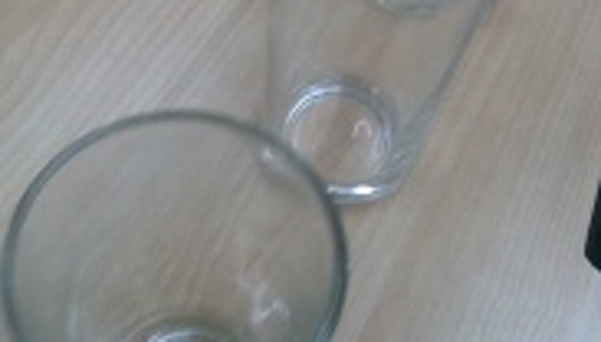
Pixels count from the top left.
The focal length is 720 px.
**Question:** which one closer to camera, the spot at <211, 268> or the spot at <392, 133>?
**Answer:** spot at <211, 268>

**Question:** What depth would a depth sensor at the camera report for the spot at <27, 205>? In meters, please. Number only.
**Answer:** 0.131

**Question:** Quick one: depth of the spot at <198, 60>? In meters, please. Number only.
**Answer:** 0.293

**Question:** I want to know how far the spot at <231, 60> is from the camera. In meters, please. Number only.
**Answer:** 0.295

